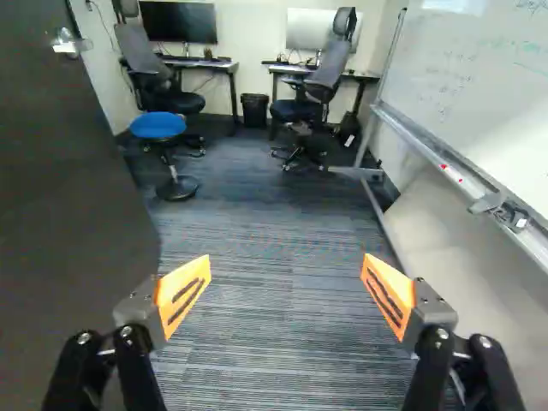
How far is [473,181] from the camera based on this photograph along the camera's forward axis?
74.3 centimetres

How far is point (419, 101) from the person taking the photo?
1.098 m

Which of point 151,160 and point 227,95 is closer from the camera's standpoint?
point 151,160

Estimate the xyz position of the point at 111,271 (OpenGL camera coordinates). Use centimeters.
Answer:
(-61.9, -20.9, -74.2)

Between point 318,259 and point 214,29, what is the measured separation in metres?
2.787

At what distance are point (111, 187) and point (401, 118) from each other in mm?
1578

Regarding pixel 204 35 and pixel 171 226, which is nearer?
pixel 171 226

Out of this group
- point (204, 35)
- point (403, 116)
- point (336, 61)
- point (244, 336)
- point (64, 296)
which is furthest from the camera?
point (204, 35)

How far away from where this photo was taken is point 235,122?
2.887 meters

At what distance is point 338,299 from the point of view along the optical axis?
1089 mm

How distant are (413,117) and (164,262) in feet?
5.411

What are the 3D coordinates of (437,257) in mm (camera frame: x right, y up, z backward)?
(821, -228, -1063)

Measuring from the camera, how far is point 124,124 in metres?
2.384

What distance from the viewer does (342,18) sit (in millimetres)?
1559

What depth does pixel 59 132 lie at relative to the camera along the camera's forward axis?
572mm

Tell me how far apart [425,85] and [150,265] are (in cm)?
172.7

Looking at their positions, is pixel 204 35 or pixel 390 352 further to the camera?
pixel 204 35

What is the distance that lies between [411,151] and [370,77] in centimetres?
118.3

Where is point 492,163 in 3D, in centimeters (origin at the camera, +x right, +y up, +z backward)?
(74.1, 17.5, -70.0)

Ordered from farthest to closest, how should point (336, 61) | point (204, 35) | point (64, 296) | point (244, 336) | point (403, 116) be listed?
point (204, 35) > point (336, 61) > point (403, 116) > point (244, 336) > point (64, 296)

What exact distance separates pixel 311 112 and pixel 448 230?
1.369 metres

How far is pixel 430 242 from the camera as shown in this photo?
44.23 inches

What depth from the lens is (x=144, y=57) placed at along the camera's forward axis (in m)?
1.779
